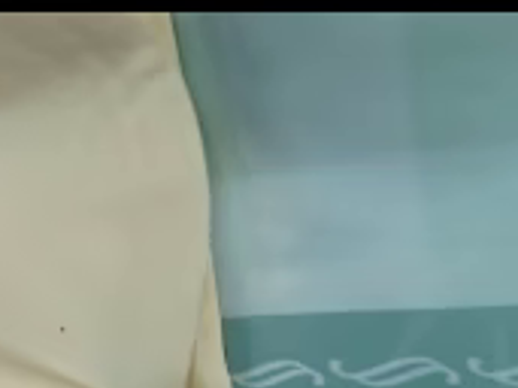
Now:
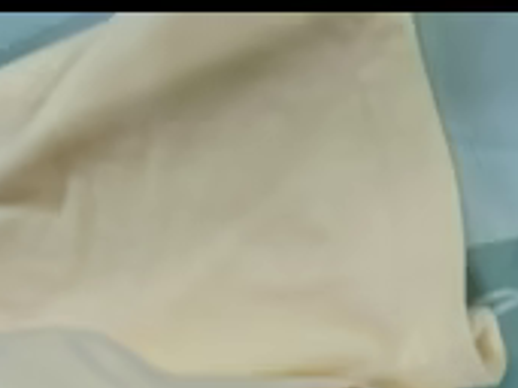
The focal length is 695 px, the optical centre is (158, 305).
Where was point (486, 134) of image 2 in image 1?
[250, 214]
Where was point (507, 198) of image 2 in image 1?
[272, 279]
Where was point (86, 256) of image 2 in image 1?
out of view
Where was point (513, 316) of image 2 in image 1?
out of view
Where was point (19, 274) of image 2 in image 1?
out of view
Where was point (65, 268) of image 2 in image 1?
out of view
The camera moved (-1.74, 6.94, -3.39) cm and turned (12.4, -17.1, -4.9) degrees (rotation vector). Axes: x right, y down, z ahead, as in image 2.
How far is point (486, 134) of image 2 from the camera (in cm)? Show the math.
Match in image 1: (250, 214)
Lens distortion: small
Corrected for the turn = (250, 214) rotated by (-12.4, 17.1, 4.9) degrees = (478, 383)
Shift in y = 383 - 134 = 249 px
Pixels from centre = 383 - 305 = 78 px
Depth = (focal length * move down - pixels from centre * move ahead) / shift = (695 * 6.94 - 78 * (-3.39)) / 249 = (4823.3 - (-264.42)) / 249 = 5087.72 / 249 = 20.4 cm
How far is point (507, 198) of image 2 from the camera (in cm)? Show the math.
Match in image 1: (272, 279)
Lens distortion: small
Corrected for the turn = (272, 279) rotated by (-12.4, 17.1, 4.9) degrees = (503, 458)
Shift in y = 458 - 198 = 260 px
Pixels from centre = 458 - 305 = 153 px
Depth = (focal length * move down - pixels from centre * move ahead) / shift = (695 * 6.94 - 153 * (-3.39)) / 260 = (4823.3 - (-518.67)) / 260 = 5341.97 / 260 = 20.5 cm
